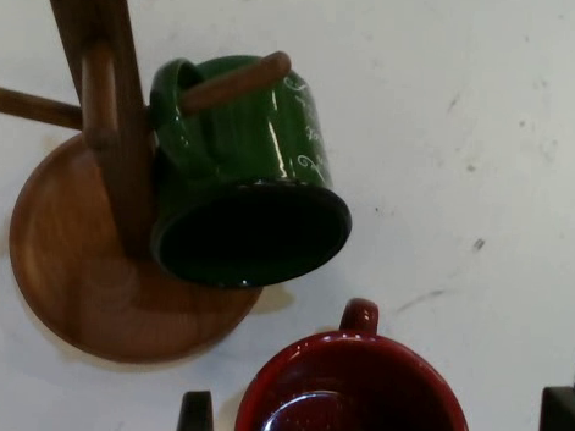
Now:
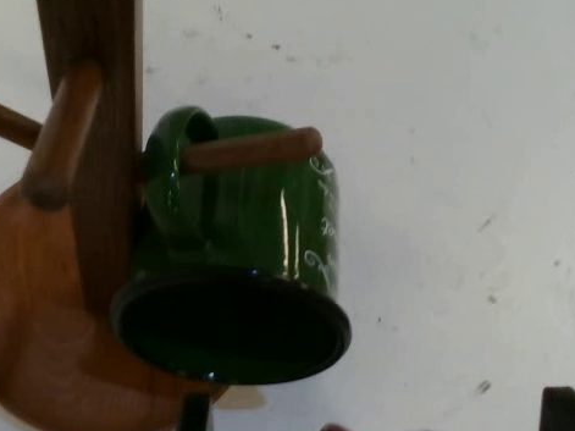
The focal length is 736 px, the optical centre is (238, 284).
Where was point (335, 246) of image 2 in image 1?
[321, 147]
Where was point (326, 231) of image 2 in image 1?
[311, 136]
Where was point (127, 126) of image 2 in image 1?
[133, 87]
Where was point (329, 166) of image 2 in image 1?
[301, 83]
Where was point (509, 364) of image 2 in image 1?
[497, 220]
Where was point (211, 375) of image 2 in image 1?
[244, 282]
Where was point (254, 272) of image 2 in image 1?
[259, 183]
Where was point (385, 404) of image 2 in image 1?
[396, 278]
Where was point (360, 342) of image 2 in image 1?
[364, 231]
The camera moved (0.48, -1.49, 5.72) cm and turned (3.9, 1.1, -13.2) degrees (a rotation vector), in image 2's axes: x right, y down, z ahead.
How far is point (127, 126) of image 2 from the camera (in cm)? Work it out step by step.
Same point in image 1: (133, 87)
Lens distortion: small
With the camera's turn undone = (133, 87) rotated by (-3.9, -1.1, 13.2) degrees = (162, 119)
Disparity in x = 162 - 127 = 35 px
Pixels from centre = 162 - 238 = -76 px
Depth = (focal length × move right - pixels from centre × move ahead) / disparity = (736 × 0.48 - (-76) × 5.72) / 35 = (353.28 - (-434.72)) / 35 = 788 / 35 = 22.5 cm
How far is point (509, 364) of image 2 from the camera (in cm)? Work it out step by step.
Same point in image 1: (497, 220)
Lens distortion: small
With the camera's turn undone = (497, 220) rotated by (-3.9, -1.1, 13.2) degrees = (483, 329)
Disparity in y = 329 - 364 = -35 px
Pixels from centre = 329 - 284 = 45 px
Depth = (focal length × move down - pixels from centre × move ahead) / disparity = (736 × (-1.49) - 45 × 5.72) / (-35) = (-1096.64 - 257.4) / (-35) = -1354.04 / (-35) = 38.7 cm
